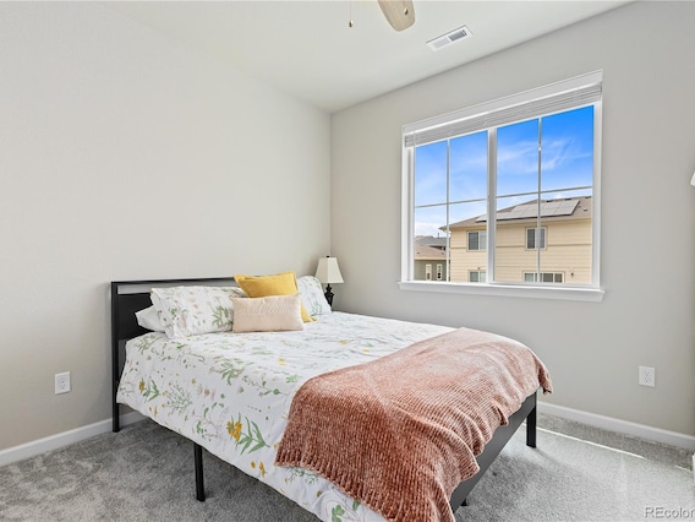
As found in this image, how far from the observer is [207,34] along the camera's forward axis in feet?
8.59

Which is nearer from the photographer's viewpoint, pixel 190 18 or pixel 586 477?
pixel 586 477

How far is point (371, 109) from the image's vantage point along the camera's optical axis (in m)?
3.67

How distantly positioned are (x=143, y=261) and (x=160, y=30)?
5.23 ft

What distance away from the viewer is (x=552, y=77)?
2674mm

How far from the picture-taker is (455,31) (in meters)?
2.61

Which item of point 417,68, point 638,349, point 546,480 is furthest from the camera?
point 417,68

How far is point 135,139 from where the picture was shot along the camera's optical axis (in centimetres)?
248

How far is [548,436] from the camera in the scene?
2.38 m

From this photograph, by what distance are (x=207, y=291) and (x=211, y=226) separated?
2.08 ft

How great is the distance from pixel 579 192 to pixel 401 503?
2.46m

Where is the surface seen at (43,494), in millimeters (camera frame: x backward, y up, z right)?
(-1716, -1089, -1423)

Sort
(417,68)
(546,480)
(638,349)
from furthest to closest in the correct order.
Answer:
(417,68), (638,349), (546,480)

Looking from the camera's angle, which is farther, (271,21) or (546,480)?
(271,21)

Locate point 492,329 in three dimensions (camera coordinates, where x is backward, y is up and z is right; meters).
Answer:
(-2.94, -0.52, 1.09)

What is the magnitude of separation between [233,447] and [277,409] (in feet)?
1.02

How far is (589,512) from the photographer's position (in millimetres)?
1673

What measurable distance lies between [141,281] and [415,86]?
271cm

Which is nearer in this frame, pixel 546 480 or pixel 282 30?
pixel 546 480

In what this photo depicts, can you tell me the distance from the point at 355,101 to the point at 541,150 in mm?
1755

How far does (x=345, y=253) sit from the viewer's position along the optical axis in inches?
153

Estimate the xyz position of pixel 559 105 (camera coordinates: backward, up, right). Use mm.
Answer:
(-2678, 1061, 1450)

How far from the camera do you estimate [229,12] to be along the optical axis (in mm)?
2380
